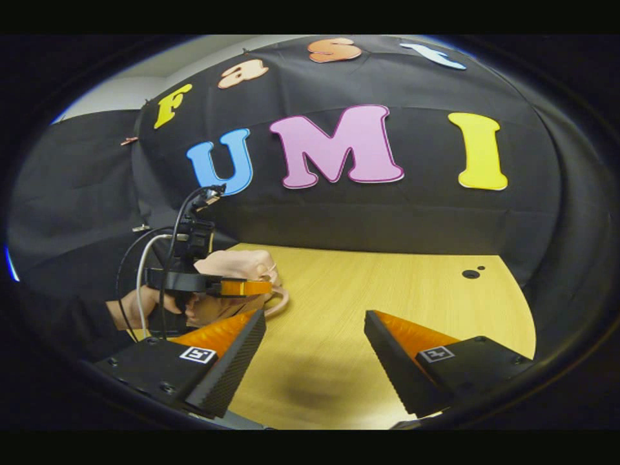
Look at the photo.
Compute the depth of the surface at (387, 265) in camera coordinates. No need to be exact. 59 centimetres
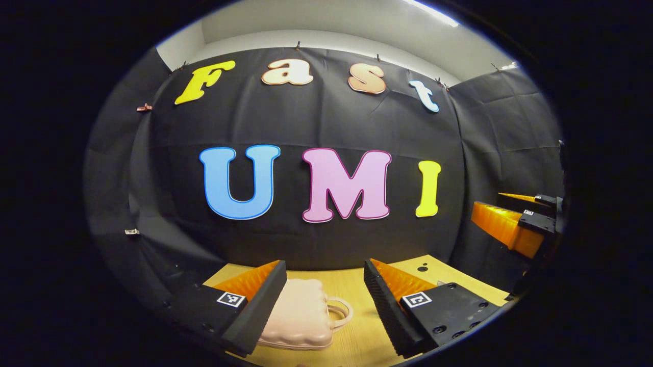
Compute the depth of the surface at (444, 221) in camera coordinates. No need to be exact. 73 centimetres
